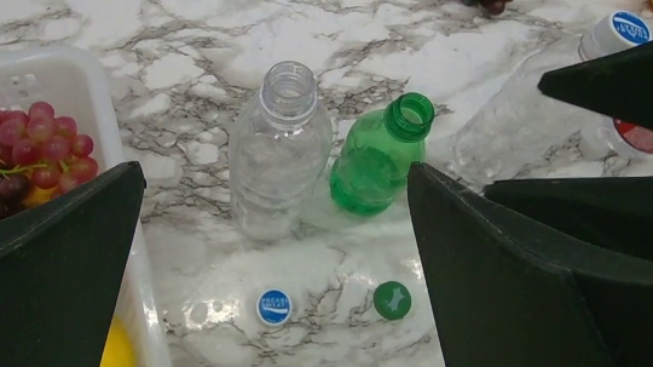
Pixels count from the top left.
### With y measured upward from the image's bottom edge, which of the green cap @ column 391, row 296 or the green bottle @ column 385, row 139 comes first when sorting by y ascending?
the green cap

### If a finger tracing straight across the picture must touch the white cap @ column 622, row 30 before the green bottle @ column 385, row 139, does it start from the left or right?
right

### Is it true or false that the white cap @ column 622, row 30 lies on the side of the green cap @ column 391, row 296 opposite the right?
false

